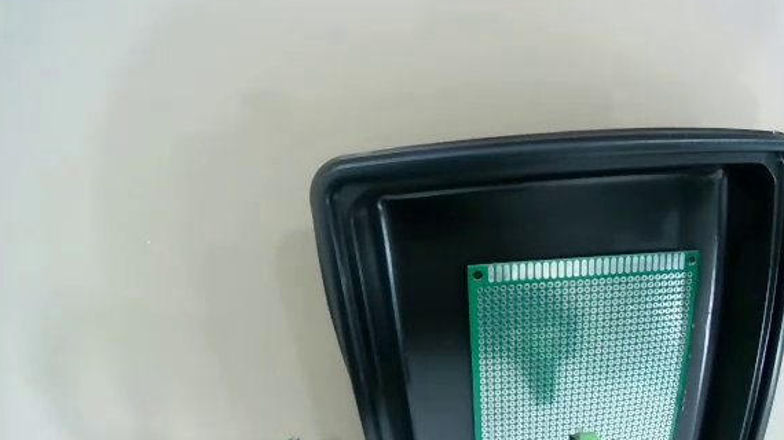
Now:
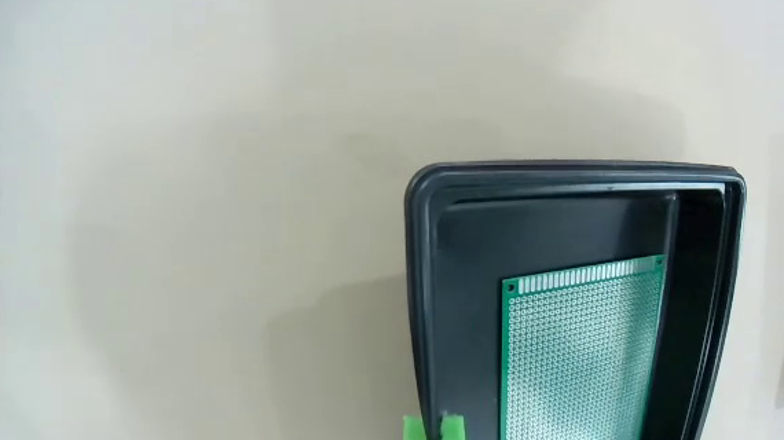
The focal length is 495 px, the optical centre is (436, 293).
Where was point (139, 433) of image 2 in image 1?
[63, 423]
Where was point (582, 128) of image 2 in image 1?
[571, 77]
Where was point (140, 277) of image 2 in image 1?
[48, 262]
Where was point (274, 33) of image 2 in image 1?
out of view
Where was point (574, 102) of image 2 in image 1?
[557, 41]
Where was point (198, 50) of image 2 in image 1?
[94, 14]
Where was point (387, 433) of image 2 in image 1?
out of view
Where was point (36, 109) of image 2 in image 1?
out of view
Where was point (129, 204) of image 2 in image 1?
[36, 184]
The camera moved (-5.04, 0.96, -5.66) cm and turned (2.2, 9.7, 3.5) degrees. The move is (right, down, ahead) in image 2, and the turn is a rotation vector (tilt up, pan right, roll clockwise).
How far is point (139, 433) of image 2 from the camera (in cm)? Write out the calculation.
In image 1: (63, 423)
Lens distortion: too large to triangulate
Estimated depth ≈ 19.3 cm
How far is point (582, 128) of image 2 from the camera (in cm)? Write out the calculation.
In image 1: (571, 77)
Lens distortion: too large to triangulate
Estimated depth ≈ 20.1 cm
